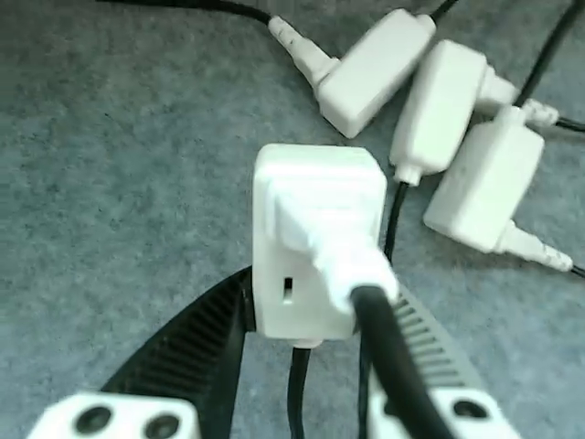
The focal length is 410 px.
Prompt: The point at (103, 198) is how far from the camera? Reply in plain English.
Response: The point at (103, 198) is at a depth of 19.0 cm.

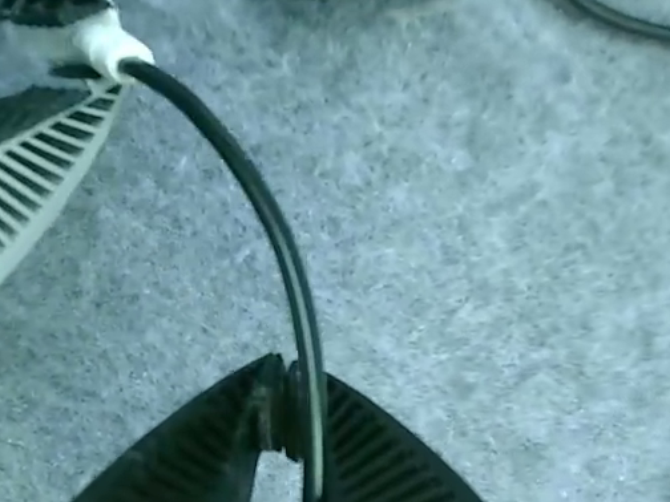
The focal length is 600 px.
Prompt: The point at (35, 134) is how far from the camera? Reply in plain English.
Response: The point at (35, 134) is at a depth of 10.9 cm.

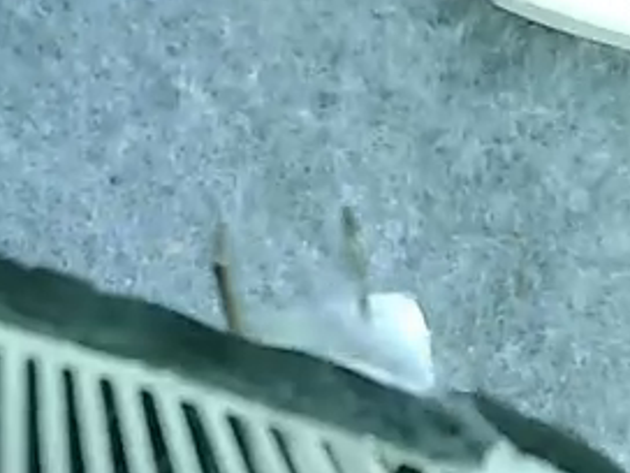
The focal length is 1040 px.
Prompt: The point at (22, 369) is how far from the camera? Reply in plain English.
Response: The point at (22, 369) is at a depth of 7.3 cm.

